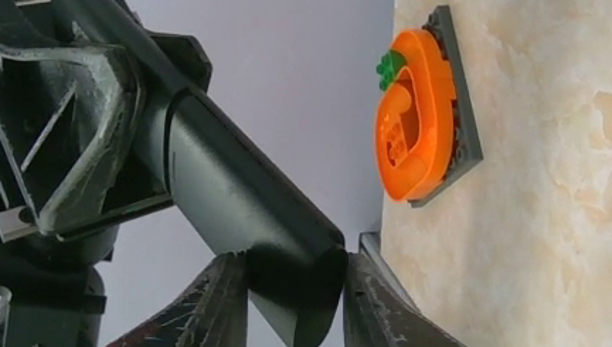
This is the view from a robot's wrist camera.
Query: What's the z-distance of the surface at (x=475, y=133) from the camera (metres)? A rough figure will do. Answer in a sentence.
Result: It's 0.44 meters away.
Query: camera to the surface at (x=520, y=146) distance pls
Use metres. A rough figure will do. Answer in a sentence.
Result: It's roughly 0.39 meters from the lens.
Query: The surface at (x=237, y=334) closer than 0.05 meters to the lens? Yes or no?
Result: no
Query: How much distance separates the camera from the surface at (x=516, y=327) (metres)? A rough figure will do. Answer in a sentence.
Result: I'd estimate 0.41 meters.
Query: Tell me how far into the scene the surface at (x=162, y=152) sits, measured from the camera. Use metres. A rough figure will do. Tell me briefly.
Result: 0.17 meters from the camera.
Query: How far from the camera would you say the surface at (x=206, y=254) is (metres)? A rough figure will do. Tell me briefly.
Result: Maybe 0.70 meters.
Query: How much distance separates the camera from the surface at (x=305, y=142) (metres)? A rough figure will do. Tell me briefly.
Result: 0.68 meters, roughly.
